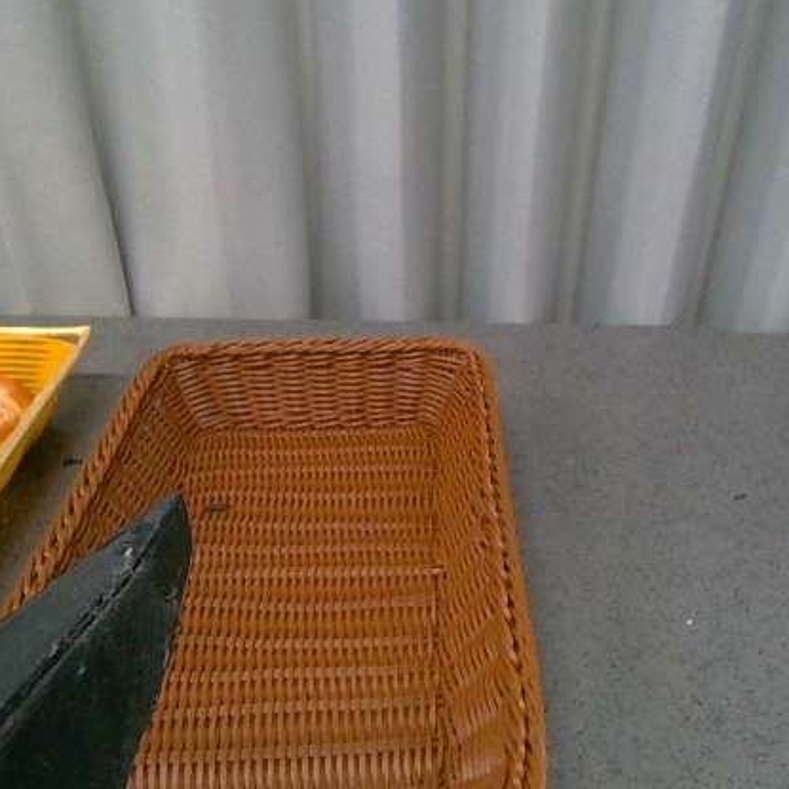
What's the straight-line gap from fingertip to the basket @ column 354, row 647? No need to be exact.

13 inches

